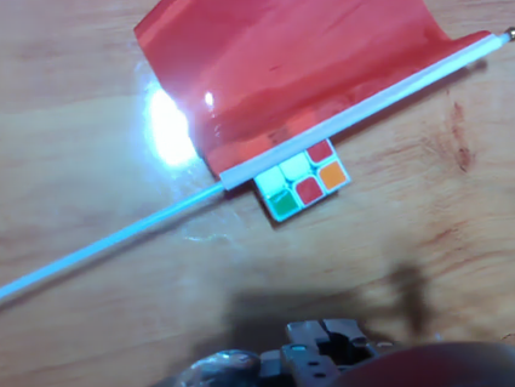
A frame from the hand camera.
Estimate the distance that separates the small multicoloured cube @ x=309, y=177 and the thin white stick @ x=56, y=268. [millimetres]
The actual distance between the small multicoloured cube @ x=309, y=177 and the thin white stick @ x=56, y=268 is close to 196 mm.
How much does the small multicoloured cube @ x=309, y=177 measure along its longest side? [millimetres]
At its longest, the small multicoloured cube @ x=309, y=177 measures roughly 55 mm.
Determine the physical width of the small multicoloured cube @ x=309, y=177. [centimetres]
From the image, the width of the small multicoloured cube @ x=309, y=177 is estimated at 3 cm.
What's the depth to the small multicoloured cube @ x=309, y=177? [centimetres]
The camera is separated from the small multicoloured cube @ x=309, y=177 by 35 cm.
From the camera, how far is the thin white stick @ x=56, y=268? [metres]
The thin white stick @ x=56, y=268 sits 0.40 m from the camera.
